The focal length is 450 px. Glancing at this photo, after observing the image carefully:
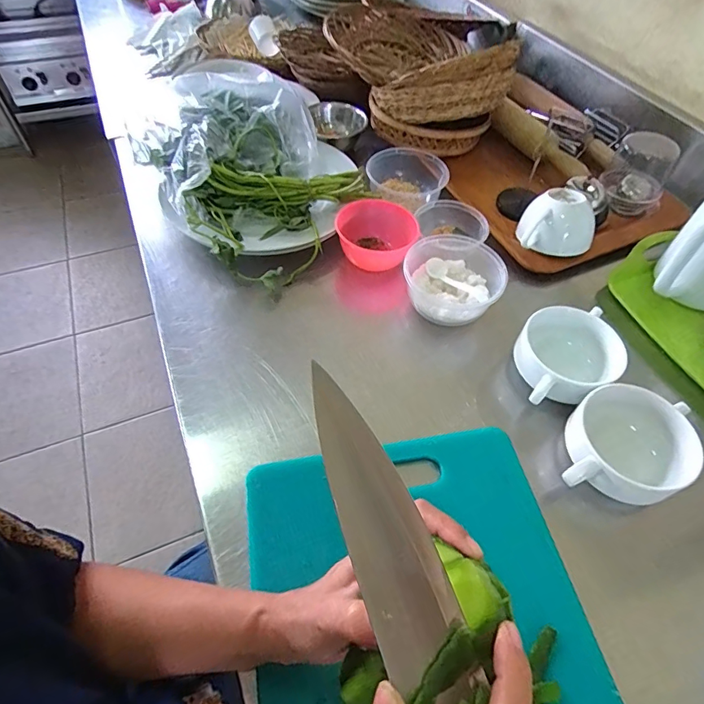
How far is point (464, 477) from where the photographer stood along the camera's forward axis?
16.23 inches

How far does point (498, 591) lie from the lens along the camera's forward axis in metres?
0.236

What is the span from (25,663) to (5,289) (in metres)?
1.834

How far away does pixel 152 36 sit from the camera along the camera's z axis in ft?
3.206

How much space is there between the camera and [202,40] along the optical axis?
0.896 m

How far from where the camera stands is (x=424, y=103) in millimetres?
646

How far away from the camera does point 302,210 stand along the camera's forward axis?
581mm

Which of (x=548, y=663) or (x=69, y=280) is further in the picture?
(x=69, y=280)

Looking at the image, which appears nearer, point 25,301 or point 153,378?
point 153,378

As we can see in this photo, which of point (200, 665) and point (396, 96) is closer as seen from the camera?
point (200, 665)

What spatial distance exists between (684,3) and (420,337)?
25.18 inches

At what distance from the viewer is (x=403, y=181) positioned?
0.673 meters

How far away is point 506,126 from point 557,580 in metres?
0.658

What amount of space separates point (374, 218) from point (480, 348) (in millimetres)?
227

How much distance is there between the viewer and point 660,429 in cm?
40.7

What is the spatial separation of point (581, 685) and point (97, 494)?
4.001ft

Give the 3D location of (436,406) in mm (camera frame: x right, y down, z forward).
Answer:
(105, 66, 558)

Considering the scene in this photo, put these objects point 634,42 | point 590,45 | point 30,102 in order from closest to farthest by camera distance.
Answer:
point 634,42 < point 590,45 < point 30,102

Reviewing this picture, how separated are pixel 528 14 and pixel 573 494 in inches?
39.10

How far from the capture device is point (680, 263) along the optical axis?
0.496m

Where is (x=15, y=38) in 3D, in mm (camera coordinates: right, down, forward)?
(-1320, -1234, 1749)

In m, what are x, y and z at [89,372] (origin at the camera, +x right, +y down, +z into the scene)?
(-0.860, 0.064, 1.484)

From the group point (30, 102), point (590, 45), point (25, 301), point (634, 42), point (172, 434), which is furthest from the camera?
point (30, 102)
